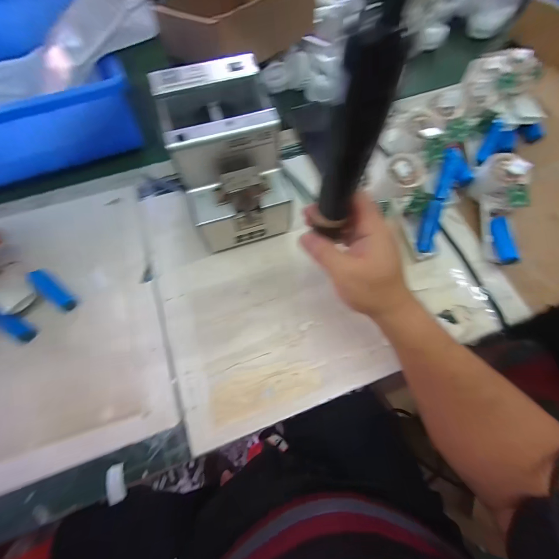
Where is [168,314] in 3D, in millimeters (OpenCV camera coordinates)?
(-153, 48, 356)

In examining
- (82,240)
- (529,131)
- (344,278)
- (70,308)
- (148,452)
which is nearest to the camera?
(344,278)

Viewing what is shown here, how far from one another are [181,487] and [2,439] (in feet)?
2.49

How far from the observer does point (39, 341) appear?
337 mm

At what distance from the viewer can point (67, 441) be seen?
307 millimetres

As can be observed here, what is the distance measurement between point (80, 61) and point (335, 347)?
0.56 metres

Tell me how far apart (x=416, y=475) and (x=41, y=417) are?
517 millimetres

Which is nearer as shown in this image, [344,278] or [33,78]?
[344,278]

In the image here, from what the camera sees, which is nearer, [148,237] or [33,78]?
[148,237]

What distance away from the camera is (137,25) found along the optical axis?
37.2 centimetres

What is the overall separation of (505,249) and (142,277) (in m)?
0.51

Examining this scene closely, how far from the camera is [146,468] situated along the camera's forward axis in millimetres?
293

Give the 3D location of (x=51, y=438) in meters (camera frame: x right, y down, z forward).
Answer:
(-0.271, 0.188, 0.307)

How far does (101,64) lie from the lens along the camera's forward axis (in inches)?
15.03

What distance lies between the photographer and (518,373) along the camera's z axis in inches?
34.06

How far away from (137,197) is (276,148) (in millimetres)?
248

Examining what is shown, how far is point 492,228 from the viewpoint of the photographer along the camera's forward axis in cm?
38.2

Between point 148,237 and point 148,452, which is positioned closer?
point 148,452

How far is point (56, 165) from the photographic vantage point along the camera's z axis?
47.3 centimetres

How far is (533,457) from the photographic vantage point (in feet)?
0.70

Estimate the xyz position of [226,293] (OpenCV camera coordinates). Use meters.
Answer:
(-0.078, 0.021, 0.377)

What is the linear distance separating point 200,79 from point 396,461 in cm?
59.5

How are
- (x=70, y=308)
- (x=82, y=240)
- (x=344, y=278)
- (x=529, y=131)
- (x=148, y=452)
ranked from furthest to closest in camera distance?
1. (x=529, y=131)
2. (x=82, y=240)
3. (x=70, y=308)
4. (x=148, y=452)
5. (x=344, y=278)
